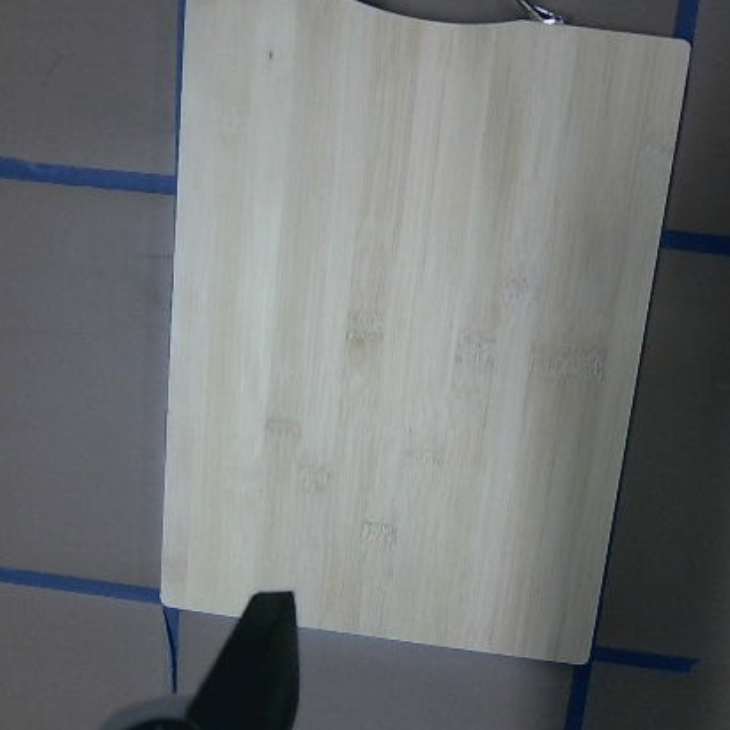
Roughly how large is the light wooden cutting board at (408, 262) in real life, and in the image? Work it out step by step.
Physical size ≈ 32.6 cm
Opposite edges: (362, 634), (438, 24)
Size in pixels = √((438 - 362)² + (634 - 24)²) = 615 px
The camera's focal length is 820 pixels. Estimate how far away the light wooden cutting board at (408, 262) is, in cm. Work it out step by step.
Distance = focal length · physical size / size in pixels = 820 · 32.6 / 615 = 43.5 cm
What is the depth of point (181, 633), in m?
0.48
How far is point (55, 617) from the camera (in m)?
0.48
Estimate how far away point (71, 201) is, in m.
0.43
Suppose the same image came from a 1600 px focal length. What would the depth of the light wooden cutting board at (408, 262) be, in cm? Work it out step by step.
Distance = focal length · physical size / size in pixels = 1600 · 32.6 / 615 = 84.8 cm
